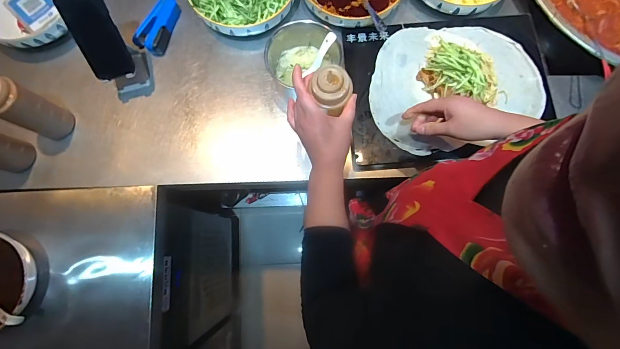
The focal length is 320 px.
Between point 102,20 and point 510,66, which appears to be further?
point 510,66

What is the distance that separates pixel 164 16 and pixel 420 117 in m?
0.573

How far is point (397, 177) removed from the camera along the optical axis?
2.097ft

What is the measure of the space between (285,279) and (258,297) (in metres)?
0.130

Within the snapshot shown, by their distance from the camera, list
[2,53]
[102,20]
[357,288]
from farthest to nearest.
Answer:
[2,53] > [102,20] > [357,288]

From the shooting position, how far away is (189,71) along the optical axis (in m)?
0.685

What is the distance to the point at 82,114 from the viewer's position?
2.209 feet

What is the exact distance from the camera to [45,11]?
68.4cm

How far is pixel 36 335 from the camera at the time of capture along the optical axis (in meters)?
0.742

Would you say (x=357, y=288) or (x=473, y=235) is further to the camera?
(x=357, y=288)

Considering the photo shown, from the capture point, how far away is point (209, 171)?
0.639 m

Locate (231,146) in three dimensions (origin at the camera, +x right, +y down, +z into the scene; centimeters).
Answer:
(-16.1, -5.6, 66.0)

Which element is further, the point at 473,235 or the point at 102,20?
the point at 102,20

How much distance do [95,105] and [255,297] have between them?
0.930 metres

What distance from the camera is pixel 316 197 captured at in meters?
0.462

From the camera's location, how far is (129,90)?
67.7 cm

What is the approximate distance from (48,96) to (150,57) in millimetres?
227

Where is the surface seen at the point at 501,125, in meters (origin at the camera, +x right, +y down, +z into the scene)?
(0.275, -0.070, 0.464)

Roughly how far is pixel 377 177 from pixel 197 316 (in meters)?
0.646

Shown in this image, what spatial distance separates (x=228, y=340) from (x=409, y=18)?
1122mm

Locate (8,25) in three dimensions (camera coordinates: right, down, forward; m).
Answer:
(-0.656, -0.324, 0.703)

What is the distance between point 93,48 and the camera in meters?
0.586

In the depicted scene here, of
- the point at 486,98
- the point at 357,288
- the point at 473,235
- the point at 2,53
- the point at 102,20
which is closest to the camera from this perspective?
the point at 473,235
